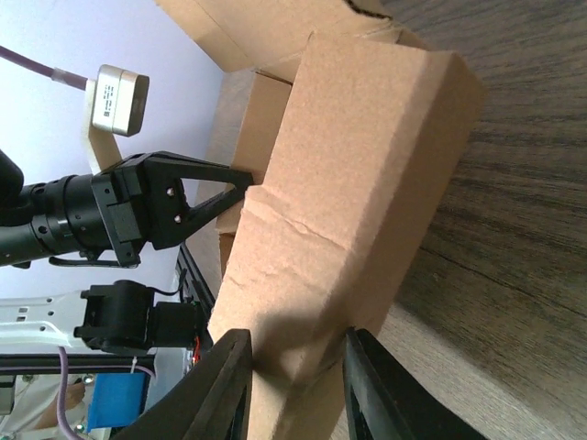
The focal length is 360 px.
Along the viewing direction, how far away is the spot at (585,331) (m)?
0.120 metres.
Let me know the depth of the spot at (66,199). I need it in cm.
25.2 centimetres.
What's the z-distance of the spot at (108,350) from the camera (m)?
0.438 metres.
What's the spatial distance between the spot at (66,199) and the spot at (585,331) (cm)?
29.6 centimetres.
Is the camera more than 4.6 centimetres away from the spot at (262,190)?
Yes.
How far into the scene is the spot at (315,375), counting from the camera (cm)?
9.3 centimetres.
